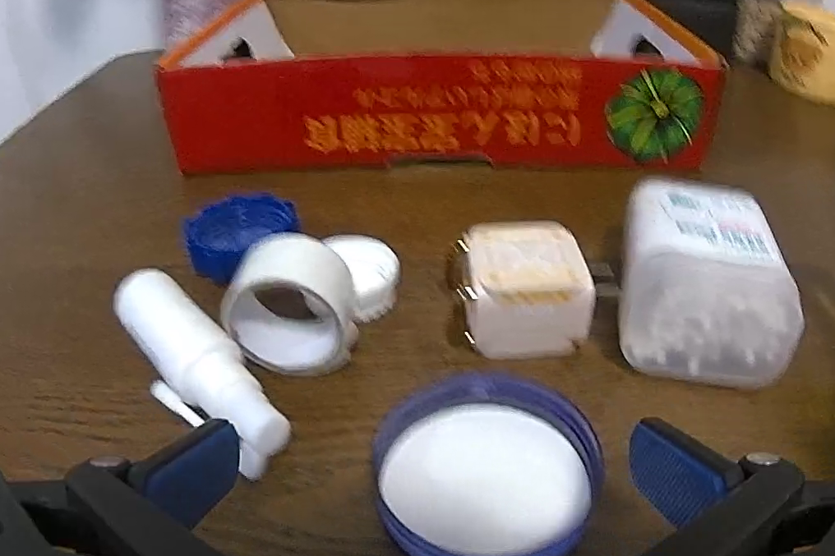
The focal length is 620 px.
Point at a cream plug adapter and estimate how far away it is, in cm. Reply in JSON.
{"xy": [526, 287], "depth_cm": 21.0}
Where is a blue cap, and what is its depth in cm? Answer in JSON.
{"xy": [238, 234], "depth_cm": 27.3}
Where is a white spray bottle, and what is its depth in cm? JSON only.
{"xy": [185, 341], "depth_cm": 19.7}
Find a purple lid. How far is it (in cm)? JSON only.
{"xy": [489, 484], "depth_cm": 17.4}
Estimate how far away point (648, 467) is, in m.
0.13
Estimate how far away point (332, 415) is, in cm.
20.5
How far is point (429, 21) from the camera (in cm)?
51.2
